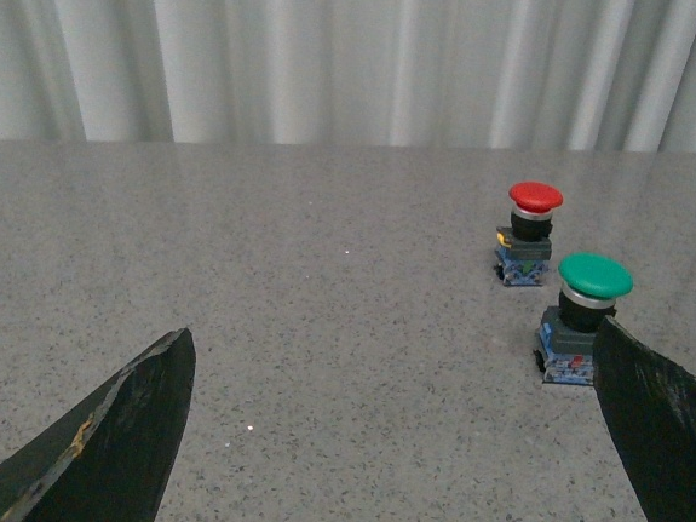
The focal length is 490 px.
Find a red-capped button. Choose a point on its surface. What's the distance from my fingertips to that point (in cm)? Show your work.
Where the fingertips would meet: at (383, 340), depth ≈ 10.2 cm
Red-capped button: at (536, 198), depth ≈ 34.6 cm
Forward = object depth - fingertip depth = 34.6 - 10.2 = 24.4 cm
Right of the fingertips ≈ 13.2 cm
Down from the fingertips ≈ -5.1 cm
Distance = √(forward² + right² + down²) = √(24.4² + 13.2² + (-5.1)²) = 28.2 cm
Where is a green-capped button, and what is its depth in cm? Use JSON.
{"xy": [592, 274], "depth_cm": 26.3}
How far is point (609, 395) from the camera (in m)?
0.09
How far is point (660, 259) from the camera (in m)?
0.42
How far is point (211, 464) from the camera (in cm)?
24.0
